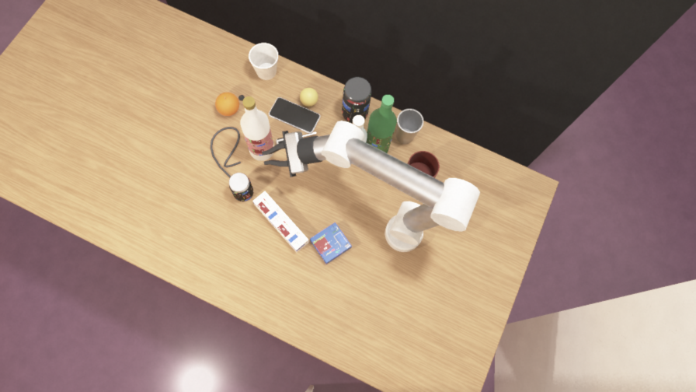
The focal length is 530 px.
the ball located at (308, 96) observed depth: 5.3 feet
camera depth of the point at (607, 23): 4.6 feet
distance from camera to the bottle located at (382, 125): 4.6 feet
the point at (404, 95) distance from lens: 7.1 feet
extra depth of the point at (314, 61) over the point at (184, 128): 2.1 feet
shallower of the point at (261, 57) and the point at (248, 106): The point at (248, 106)
the point at (53, 7) depth estimate: 5.6 feet
